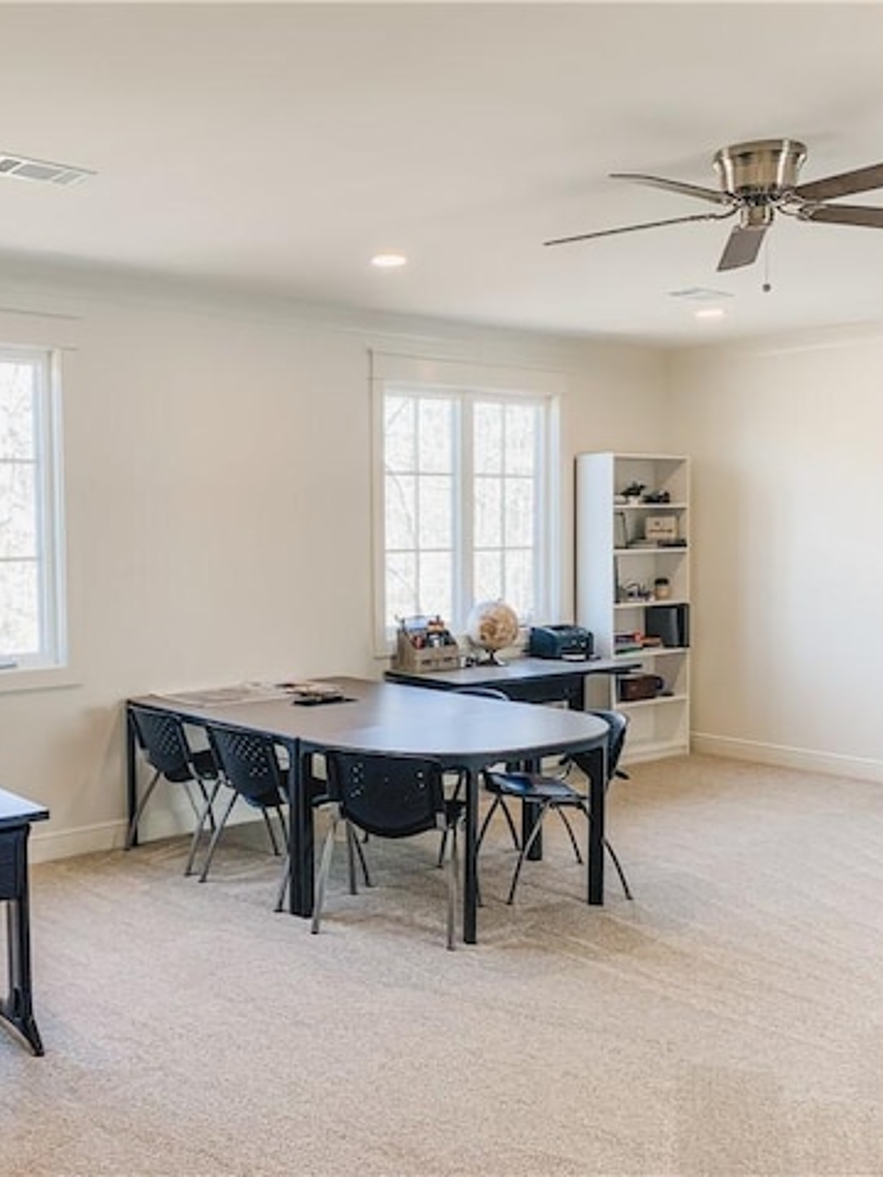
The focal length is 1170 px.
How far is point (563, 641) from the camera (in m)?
6.77
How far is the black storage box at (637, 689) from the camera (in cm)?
718.4
